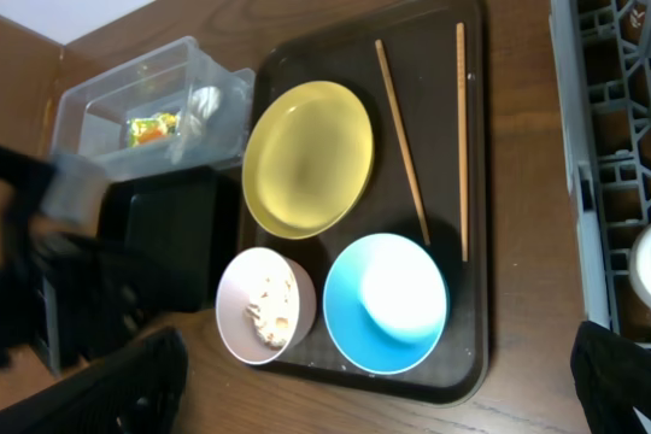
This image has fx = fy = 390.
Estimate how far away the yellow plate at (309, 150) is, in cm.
44.1
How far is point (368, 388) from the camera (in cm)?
37.5
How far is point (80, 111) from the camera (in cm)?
60.6
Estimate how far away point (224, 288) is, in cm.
44.1
